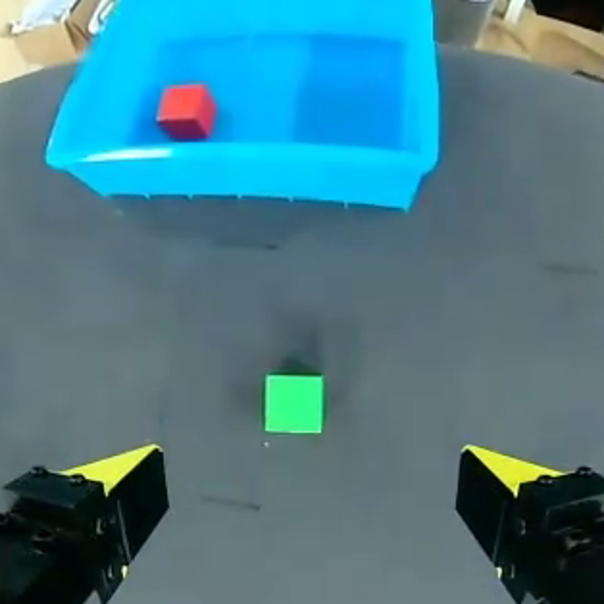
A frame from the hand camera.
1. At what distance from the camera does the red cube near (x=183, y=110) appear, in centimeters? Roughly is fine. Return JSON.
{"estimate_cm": 23}
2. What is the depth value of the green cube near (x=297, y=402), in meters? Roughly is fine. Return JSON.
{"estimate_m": 0.20}
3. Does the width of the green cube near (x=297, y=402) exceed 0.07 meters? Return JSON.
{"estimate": false}
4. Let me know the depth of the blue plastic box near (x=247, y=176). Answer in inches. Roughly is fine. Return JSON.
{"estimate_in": 8}
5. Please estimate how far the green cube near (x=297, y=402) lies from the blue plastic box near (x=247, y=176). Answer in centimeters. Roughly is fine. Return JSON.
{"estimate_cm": 13}
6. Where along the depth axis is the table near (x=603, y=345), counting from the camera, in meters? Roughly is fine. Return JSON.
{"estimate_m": 0.22}
